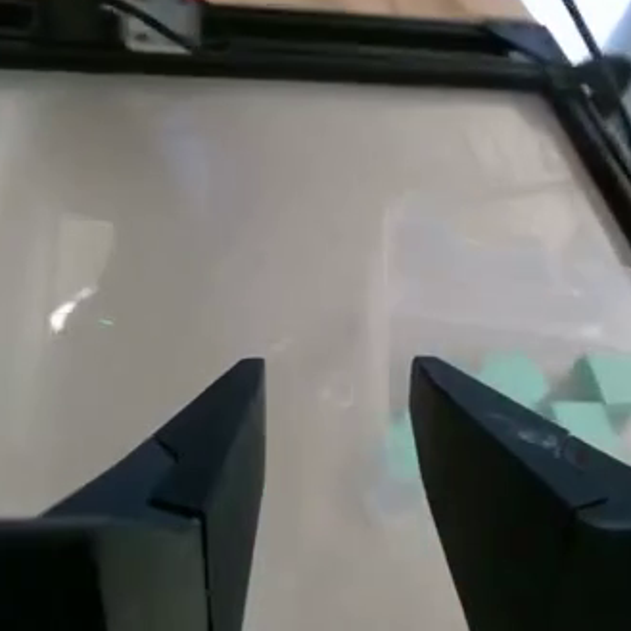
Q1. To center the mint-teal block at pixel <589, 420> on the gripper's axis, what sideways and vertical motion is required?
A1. right by 13.6 centimetres; down by 11.5 centimetres

